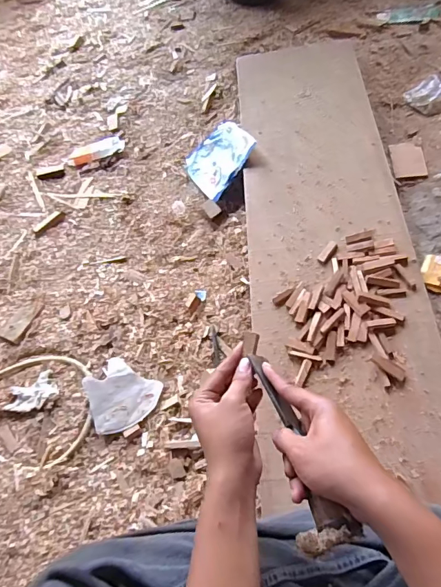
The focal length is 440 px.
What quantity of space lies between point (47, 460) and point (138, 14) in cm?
137.0

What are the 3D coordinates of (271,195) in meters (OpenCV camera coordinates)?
(0.099, -0.189, 0.833)

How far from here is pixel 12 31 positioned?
4.976 ft

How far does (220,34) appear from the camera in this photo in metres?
1.233

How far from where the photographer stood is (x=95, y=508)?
0.682m

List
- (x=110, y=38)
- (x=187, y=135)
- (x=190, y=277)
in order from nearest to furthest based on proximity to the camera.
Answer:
(x=190, y=277) < (x=187, y=135) < (x=110, y=38)

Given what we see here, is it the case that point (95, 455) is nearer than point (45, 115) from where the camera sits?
Yes

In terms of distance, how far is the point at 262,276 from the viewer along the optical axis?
0.755 metres

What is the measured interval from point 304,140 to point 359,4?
1.883ft

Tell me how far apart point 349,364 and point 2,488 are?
1.901ft

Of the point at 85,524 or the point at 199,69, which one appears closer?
the point at 85,524

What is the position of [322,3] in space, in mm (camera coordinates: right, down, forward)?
(288, -823, 1203)

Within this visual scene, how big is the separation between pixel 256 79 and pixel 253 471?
0.879 metres

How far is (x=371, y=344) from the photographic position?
653 millimetres

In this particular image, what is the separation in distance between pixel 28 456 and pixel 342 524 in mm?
558

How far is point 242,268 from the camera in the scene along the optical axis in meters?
0.815

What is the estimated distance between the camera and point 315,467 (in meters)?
0.378

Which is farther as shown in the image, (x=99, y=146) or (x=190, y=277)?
(x=99, y=146)

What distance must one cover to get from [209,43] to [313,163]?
2.020 feet

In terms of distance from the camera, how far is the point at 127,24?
139.8cm

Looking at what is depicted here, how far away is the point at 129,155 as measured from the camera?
1066 mm

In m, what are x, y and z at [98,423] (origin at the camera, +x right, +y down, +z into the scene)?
(-0.198, 0.211, 0.736)

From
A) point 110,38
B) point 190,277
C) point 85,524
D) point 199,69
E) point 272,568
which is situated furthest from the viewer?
point 110,38
